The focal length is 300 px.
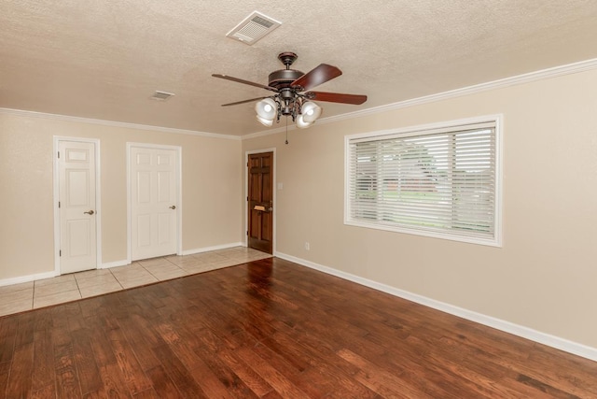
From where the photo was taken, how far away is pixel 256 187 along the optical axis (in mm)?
6250

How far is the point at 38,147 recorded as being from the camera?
14.3ft

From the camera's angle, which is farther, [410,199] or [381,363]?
[410,199]

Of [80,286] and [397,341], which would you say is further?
[80,286]

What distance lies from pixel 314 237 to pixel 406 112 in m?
2.40

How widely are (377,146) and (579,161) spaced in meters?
2.10

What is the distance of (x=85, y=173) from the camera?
15.8ft

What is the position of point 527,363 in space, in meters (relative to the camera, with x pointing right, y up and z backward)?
(1.90, -1.35, -2.47)

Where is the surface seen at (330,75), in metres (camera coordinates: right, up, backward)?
(0.22, 0.83, -2.00)

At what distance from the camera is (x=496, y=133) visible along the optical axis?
3.02 m

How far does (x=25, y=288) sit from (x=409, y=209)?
5289 millimetres

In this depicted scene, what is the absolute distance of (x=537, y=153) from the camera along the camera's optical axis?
2809mm

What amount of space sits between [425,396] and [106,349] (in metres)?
2.64

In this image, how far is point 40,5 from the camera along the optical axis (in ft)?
5.64

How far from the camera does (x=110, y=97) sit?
3.54 metres

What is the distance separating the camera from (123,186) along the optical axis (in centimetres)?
517

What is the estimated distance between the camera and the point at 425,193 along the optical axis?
12.0 ft

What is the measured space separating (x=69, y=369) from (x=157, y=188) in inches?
144

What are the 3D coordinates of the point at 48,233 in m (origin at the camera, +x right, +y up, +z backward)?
(-3.77, -0.51, -4.51)

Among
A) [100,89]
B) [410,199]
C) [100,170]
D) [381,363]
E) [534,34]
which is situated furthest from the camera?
[100,170]

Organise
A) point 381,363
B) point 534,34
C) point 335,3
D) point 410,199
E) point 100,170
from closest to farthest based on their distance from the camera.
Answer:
point 335,3 → point 534,34 → point 381,363 → point 410,199 → point 100,170

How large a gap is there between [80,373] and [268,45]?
9.49ft

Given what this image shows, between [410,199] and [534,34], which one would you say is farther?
[410,199]
